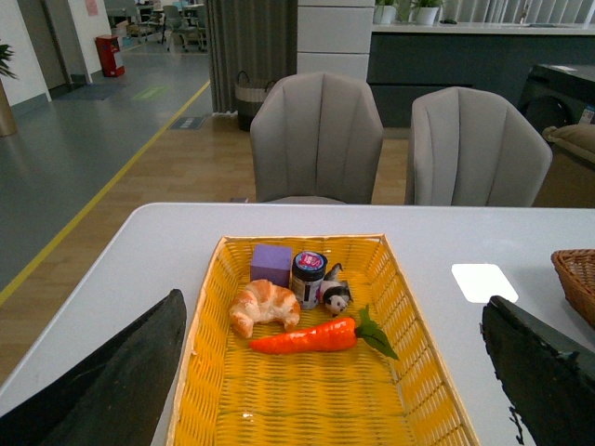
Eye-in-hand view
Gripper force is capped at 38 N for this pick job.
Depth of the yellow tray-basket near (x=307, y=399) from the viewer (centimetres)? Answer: 42.9 centimeters
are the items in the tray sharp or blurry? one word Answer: Sharp
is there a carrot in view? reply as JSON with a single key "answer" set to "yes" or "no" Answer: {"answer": "yes"}
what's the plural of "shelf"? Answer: The plural of "shelf" is "shelves".
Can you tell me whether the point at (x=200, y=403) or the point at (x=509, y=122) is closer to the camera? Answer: the point at (x=200, y=403)
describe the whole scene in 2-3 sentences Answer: A yellow tray on a white table holds a croissant, an orange-red carrot with green leaves, a purple block, a dark jar or can and a small black-and-white item. Two dark gripper fingers come in from the left and right edges. Behind the table are two grey chairs, dark cabinets and a floor with a yellow line.
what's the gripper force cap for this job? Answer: 38 N
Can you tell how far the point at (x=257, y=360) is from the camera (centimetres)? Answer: 47.2 centimeters
